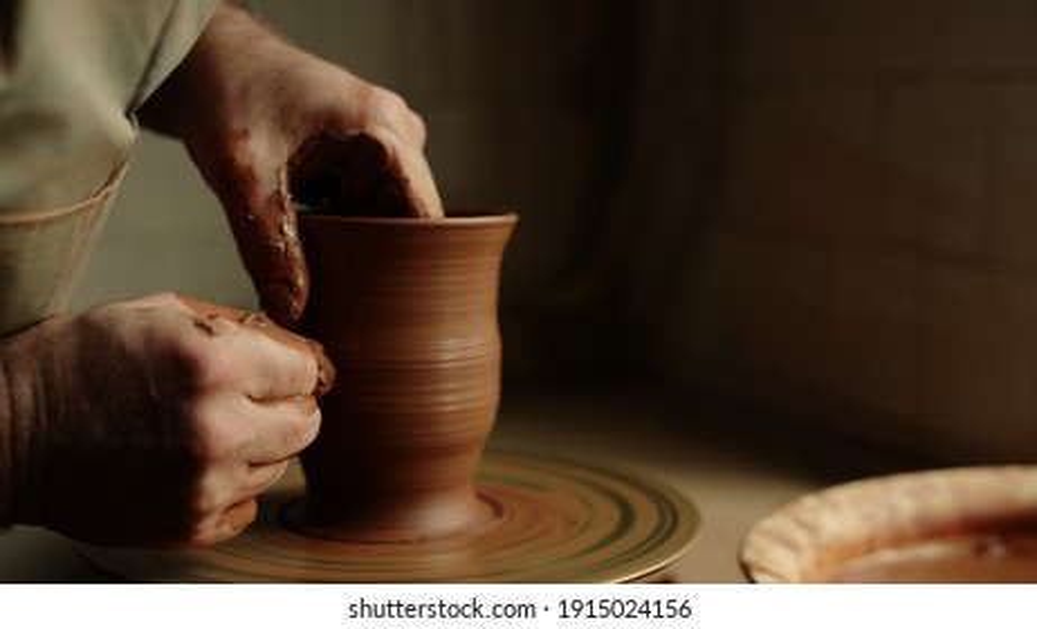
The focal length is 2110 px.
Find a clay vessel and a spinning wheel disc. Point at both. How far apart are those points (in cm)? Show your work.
Clay vessel: at (402, 374), depth ≈ 100.5 cm
Spinning wheel disc: at (499, 551), depth ≈ 99.8 cm
Offset across the image ≈ 9.6 cm
Depth offset = 100.5 - 99.8 = 0.7 cm
Straight-line distance = sqrt(offset across the image^2 + depth offset^2) = sqrt(9.6^2 + 0.7^2) = 9.6 cm
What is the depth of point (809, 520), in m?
0.97
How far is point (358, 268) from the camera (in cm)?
99.9
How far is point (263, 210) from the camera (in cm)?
98.1
